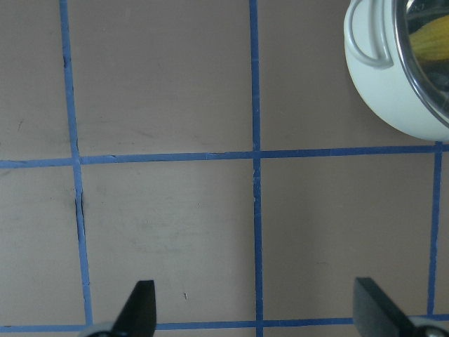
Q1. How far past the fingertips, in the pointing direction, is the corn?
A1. 18.5 cm

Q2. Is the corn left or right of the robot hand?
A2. right

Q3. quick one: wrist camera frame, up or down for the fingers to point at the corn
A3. up

